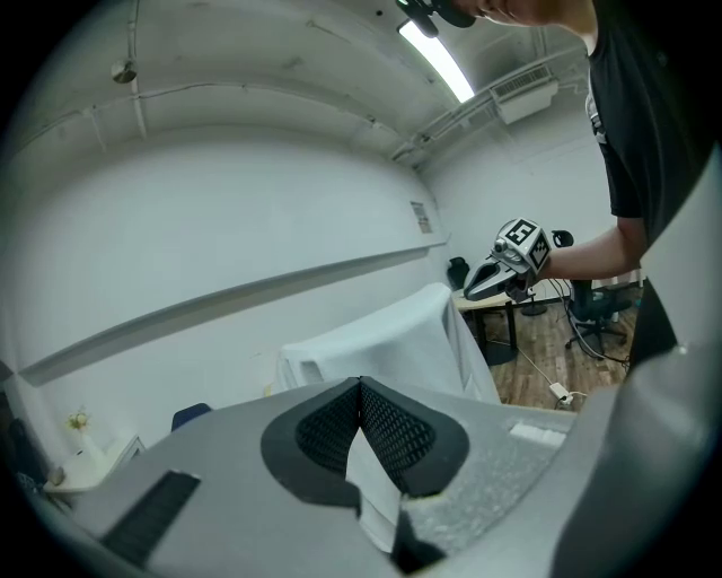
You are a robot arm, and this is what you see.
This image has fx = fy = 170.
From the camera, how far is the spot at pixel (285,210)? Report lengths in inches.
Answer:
49.1 inches.
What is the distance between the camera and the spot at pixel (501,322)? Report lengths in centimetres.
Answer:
214.0 centimetres.
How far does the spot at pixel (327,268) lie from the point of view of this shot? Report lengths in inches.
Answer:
61.1 inches.
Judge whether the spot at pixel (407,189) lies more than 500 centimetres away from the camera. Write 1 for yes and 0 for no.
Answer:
0
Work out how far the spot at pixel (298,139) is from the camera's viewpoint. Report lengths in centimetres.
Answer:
140.5 centimetres.
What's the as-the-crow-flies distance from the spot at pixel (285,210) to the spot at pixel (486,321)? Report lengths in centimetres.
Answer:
307.2 centimetres.
